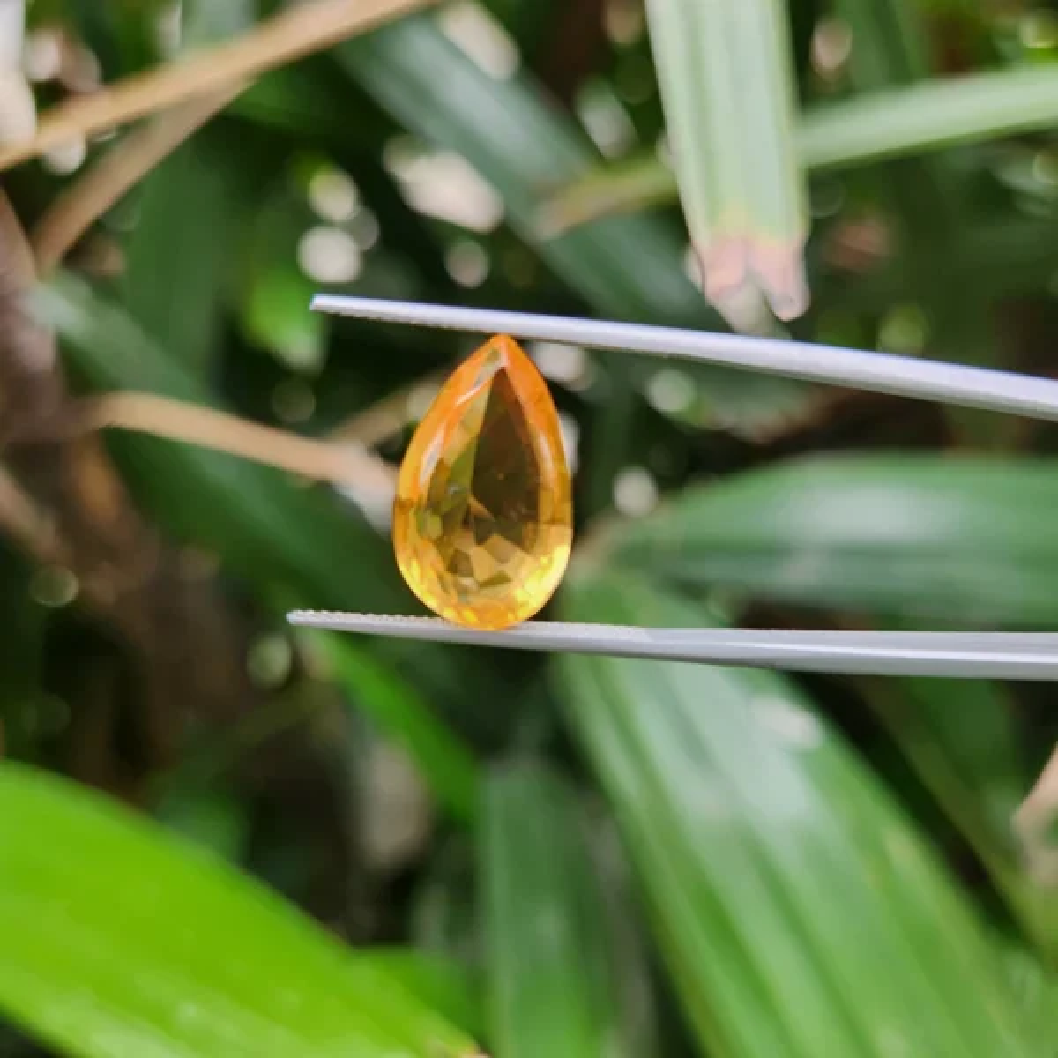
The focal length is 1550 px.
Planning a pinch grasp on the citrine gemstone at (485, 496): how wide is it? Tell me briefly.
Width-wise, the citrine gemstone at (485, 496) comes in at 8 mm.
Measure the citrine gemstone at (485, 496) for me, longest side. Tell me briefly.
The object referred to as the citrine gemstone at (485, 496) is roughly 14 mm long.
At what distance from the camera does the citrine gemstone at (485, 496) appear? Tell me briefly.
Measured from the camera, the citrine gemstone at (485, 496) is 75 mm away.
